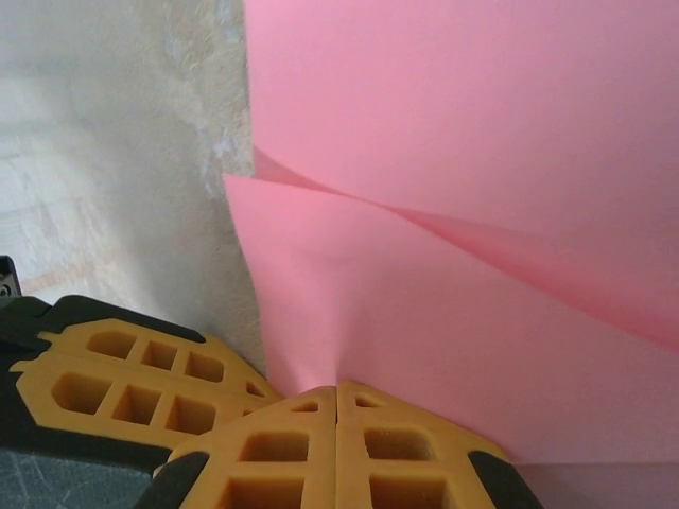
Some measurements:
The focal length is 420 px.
Operator: What is the distance between the camera and the surface at (x=305, y=183)?
[a] 6.1 in
[b] 3.2 in
Robot: b
Operator: Which one is less deep in the scene, the surface at (x=41, y=375) or the surface at (x=555, y=326)?
[a] the surface at (x=555, y=326)
[b] the surface at (x=41, y=375)
Robot: a
Operator: Depth to the paper at (x=425, y=317), please.
[a] 2.8 in
[b] 1.9 in
[c] 1.3 in
Robot: a
